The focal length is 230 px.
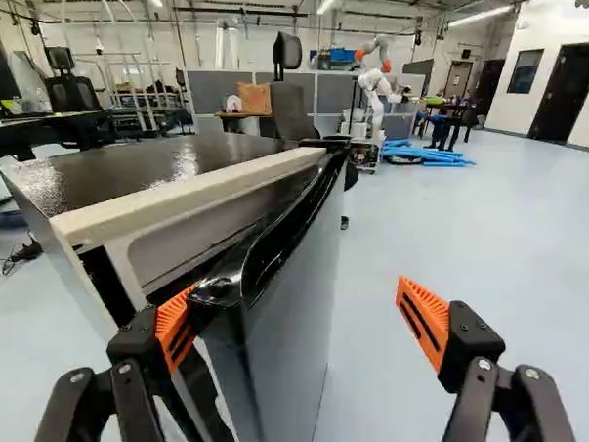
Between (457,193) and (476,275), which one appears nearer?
(476,275)

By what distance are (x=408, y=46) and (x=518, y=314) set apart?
338.30 inches

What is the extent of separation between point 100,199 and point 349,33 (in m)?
8.551

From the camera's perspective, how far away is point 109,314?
0.234 metres

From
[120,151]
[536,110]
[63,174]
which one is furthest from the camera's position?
[536,110]

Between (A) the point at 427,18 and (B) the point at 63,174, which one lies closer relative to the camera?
(B) the point at 63,174

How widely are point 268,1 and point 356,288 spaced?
306.53 inches

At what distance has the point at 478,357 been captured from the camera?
0.102 meters

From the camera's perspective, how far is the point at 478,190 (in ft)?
8.232

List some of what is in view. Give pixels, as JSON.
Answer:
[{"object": "fridge door", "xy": [291, 350]}]

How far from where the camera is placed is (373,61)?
375.8cm

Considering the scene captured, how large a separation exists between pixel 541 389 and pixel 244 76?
3.567 meters

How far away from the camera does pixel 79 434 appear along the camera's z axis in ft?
0.278

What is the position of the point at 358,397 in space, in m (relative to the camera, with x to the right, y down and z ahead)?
(0.214, 0.587, 0.736)

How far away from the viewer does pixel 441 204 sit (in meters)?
2.165

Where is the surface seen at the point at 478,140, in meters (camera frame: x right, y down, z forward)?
(4.363, -1.913, 5.390)

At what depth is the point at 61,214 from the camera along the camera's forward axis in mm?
218

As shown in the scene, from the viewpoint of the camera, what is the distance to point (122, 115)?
4815 millimetres
